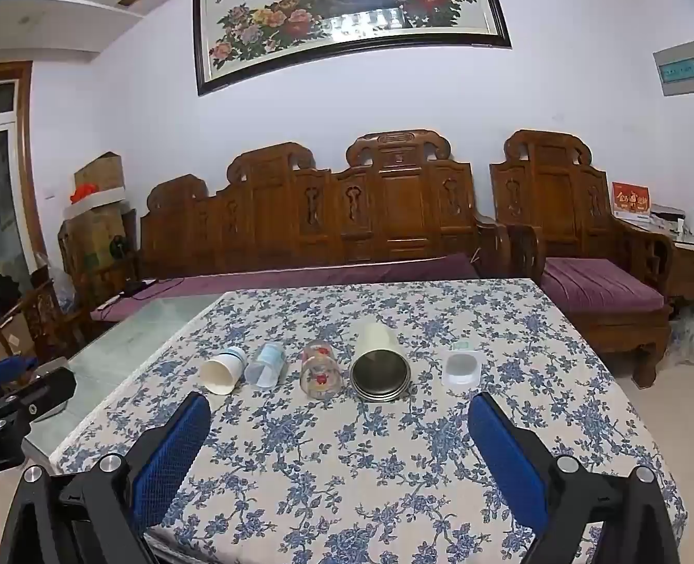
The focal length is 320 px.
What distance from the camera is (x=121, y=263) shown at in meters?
1.715

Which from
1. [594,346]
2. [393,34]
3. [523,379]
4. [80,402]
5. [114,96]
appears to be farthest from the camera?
[114,96]

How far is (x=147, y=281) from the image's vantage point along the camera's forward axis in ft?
6.010

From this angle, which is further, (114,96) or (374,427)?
(114,96)

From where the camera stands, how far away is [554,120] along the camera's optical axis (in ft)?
4.163

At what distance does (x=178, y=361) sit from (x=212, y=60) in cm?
184.0

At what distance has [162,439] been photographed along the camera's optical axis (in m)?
0.074

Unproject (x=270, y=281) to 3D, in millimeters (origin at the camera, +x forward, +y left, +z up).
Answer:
(1500, 367, 4)

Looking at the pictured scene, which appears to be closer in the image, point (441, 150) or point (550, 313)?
point (550, 313)

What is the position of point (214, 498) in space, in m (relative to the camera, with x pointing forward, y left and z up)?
(0.306, 0.165, -0.268)

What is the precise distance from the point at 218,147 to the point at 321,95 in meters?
0.690

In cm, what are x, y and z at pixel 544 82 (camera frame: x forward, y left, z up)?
(121.8, -105.5, 109.2)

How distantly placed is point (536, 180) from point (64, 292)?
2758 mm

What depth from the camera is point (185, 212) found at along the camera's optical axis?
71.50 inches

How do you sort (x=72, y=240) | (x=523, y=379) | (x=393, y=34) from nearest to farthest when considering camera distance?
(x=523, y=379) < (x=393, y=34) < (x=72, y=240)

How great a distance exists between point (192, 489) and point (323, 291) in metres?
0.687

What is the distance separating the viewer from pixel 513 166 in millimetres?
1381

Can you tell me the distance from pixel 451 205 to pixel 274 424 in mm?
1351

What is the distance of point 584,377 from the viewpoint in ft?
1.374

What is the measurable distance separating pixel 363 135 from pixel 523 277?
1.045m

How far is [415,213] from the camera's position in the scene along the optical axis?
1.525m

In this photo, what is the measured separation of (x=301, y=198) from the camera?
164.5 cm

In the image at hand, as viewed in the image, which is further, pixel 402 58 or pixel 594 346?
pixel 402 58
